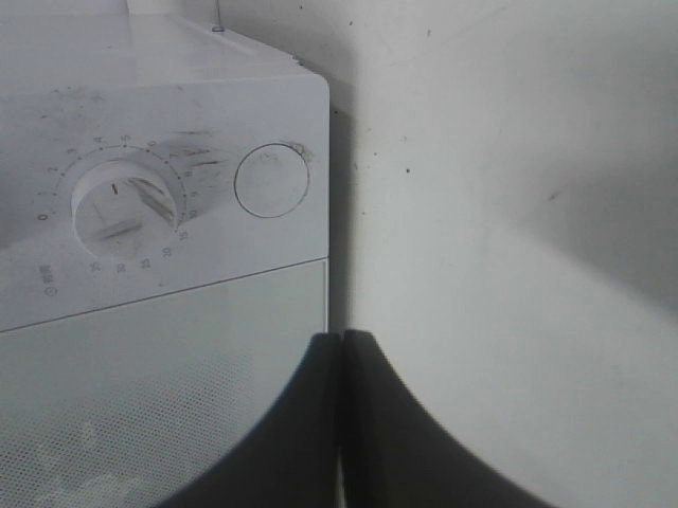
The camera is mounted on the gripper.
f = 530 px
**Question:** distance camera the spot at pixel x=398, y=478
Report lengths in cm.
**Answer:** Roughly 6.5 cm.

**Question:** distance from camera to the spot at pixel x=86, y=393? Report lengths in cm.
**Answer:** 24.3 cm from the camera.

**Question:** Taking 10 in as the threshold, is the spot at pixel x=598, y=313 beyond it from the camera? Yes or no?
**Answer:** No.

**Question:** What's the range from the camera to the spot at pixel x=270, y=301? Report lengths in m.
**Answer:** Roughly 0.268 m.

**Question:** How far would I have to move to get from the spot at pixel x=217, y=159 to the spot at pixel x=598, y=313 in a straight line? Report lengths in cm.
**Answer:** Roughly 15.6 cm in a straight line.

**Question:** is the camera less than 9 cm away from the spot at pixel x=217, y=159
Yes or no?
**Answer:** No.

